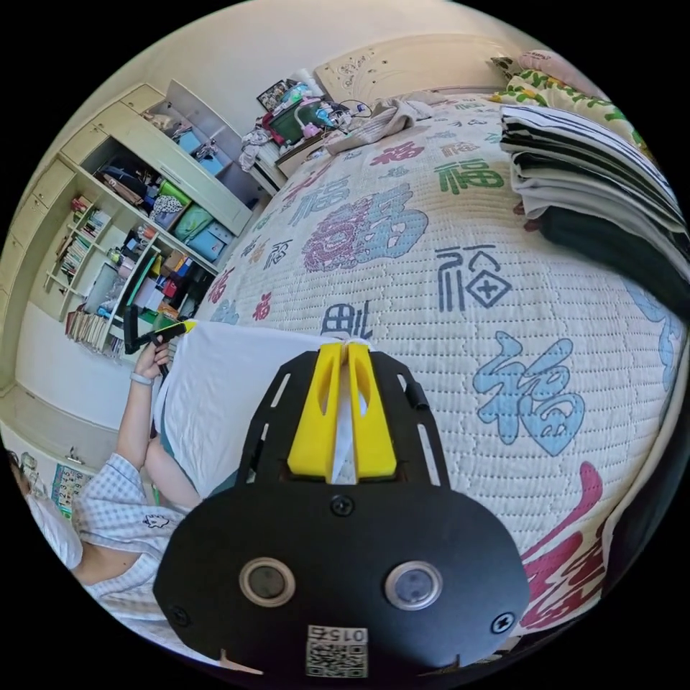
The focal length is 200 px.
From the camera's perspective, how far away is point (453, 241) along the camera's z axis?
0.546 feet

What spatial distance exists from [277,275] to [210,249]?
2.231 metres

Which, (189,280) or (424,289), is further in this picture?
(189,280)

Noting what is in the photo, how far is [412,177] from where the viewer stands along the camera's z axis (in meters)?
0.240

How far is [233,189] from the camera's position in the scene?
1.781m

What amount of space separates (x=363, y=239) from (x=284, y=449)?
0.244 m

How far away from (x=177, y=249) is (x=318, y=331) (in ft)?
7.151

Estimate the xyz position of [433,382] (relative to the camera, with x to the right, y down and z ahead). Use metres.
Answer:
(0.065, 0.025, 0.139)

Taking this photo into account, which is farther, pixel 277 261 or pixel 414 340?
pixel 277 261

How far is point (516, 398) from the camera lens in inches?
4.02

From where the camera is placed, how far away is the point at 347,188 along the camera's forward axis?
12.96 inches

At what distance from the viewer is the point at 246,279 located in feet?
1.259

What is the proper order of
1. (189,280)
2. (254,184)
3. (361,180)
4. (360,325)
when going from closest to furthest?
(360,325) → (361,180) → (189,280) → (254,184)

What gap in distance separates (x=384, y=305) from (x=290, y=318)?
0.128 metres

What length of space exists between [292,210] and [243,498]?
0.536 m

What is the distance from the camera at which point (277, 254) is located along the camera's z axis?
0.340 m

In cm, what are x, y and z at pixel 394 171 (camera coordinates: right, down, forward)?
(9.0, -32.1, 27.7)

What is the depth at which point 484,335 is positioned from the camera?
12.8 cm

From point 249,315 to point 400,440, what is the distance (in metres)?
0.321

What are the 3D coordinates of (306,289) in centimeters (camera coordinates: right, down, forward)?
(-5.0, -7.7, 25.4)

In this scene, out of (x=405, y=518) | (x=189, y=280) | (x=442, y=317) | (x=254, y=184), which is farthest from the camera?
(x=254, y=184)

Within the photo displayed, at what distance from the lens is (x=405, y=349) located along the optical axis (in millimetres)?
159

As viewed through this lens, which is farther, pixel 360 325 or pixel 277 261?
pixel 277 261
